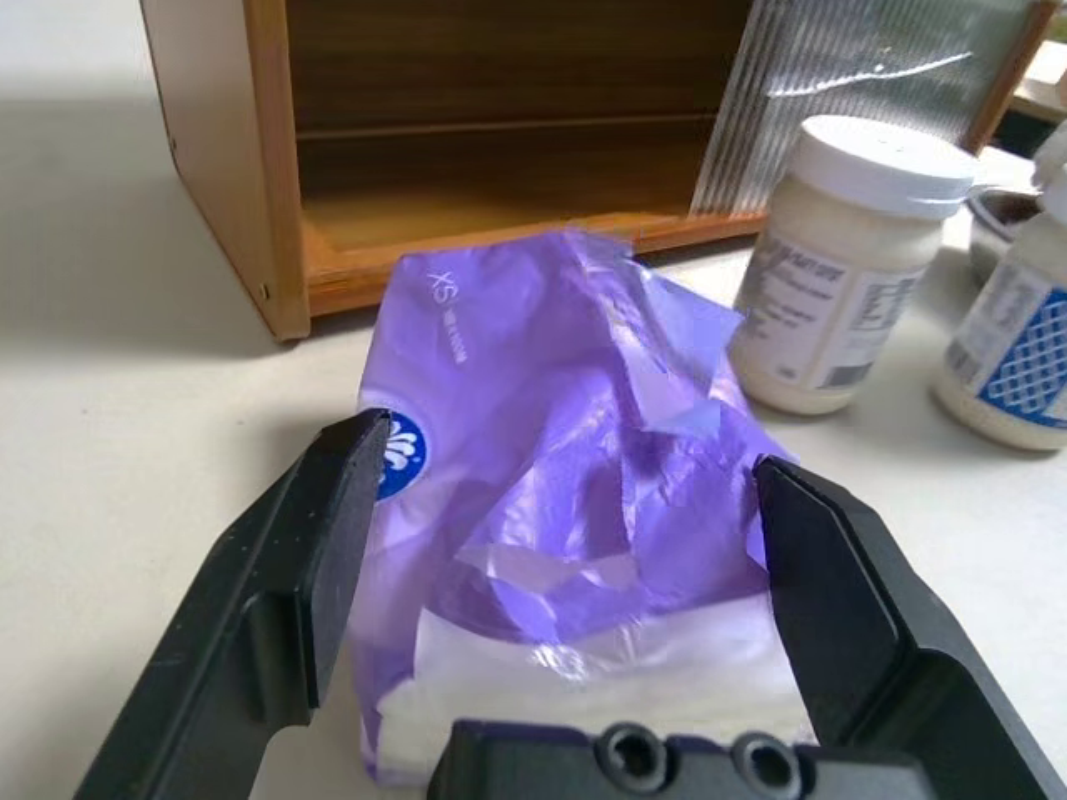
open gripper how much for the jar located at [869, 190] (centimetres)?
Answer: Probably around 5.0 centimetres.
